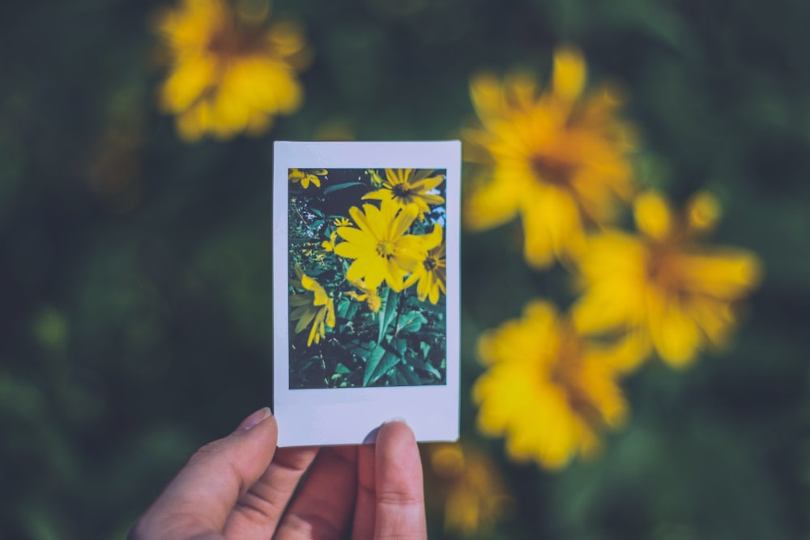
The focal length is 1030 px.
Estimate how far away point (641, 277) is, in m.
0.336
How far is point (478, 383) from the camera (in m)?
0.333
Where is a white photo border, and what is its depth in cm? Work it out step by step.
Position in the image: (377, 401)
Edge pixels: (362, 442), (369, 143)
Size in the image = √((369 - 362)² + (442 - 143)²) = 299 px
True size ≈ 9.5 cm
Depth = focal length × true size / size in the image = 1030 × 9.5 / 299 = 32.7 cm
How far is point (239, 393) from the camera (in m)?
0.331
